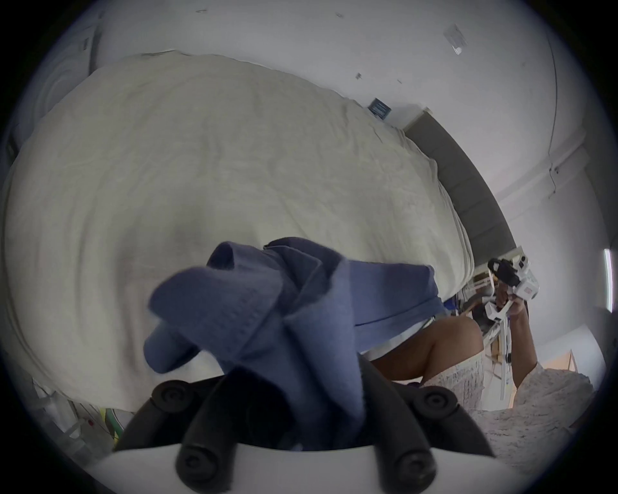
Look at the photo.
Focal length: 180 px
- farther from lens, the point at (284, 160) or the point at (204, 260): the point at (284, 160)
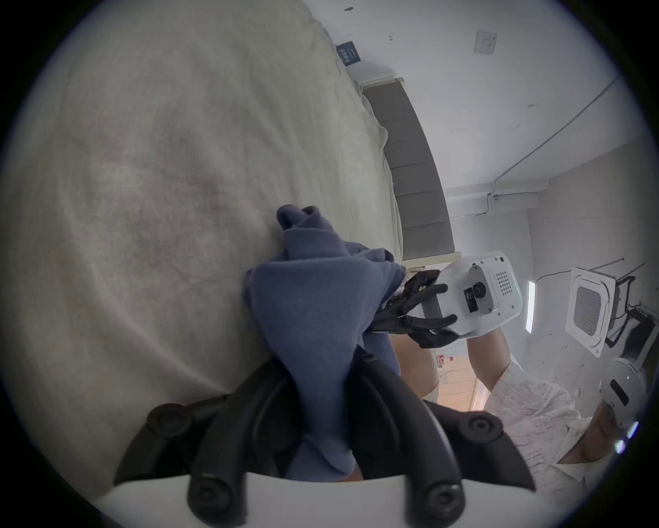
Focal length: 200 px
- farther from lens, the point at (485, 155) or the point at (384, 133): the point at (485, 155)
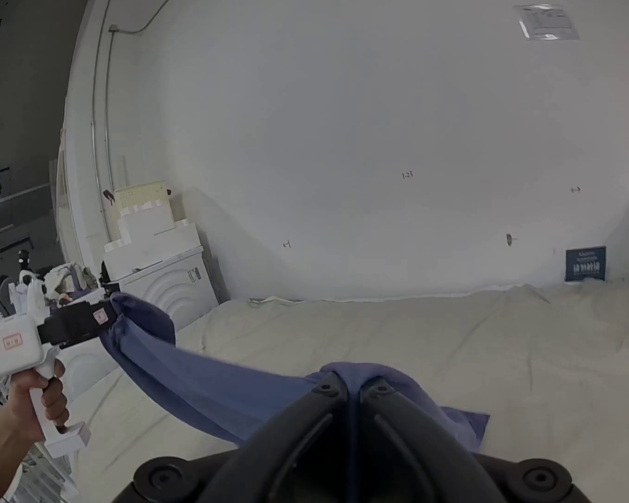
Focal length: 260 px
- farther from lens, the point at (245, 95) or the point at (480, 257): the point at (245, 95)
